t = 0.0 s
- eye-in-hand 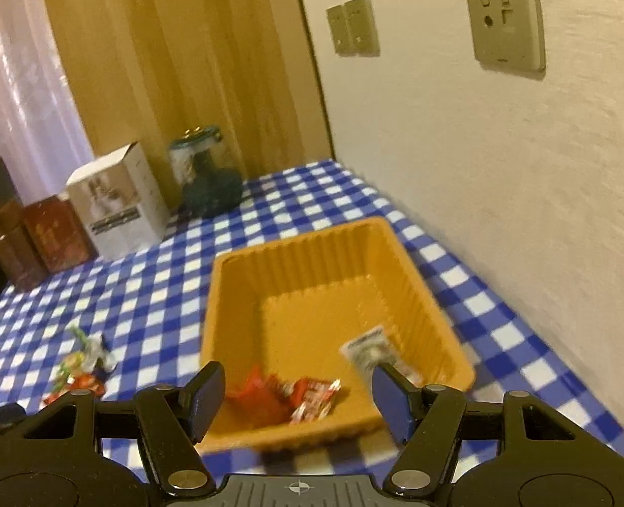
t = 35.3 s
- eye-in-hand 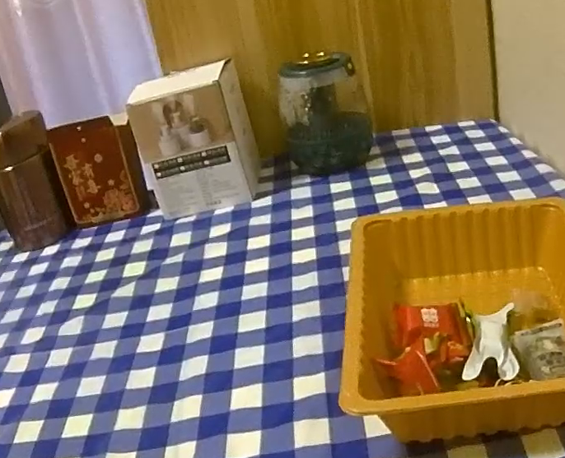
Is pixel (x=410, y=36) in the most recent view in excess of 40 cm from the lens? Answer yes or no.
Yes.
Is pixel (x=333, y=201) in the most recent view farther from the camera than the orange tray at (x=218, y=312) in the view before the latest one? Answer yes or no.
Yes.
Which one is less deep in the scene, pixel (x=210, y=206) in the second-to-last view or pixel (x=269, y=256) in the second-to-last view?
Pixel (x=269, y=256) in the second-to-last view.
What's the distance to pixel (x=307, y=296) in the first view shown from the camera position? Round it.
47 cm.
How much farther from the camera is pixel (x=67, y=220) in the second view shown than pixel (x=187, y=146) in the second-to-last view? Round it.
27 cm.
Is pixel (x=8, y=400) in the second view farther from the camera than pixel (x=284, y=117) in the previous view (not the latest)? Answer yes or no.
No.
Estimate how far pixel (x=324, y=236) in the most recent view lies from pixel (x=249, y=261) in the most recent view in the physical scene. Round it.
9 cm.
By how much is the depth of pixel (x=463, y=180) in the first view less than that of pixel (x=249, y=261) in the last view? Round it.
31 cm.
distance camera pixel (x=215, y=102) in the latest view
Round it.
80 cm.
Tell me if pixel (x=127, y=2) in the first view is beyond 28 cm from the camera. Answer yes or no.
Yes.
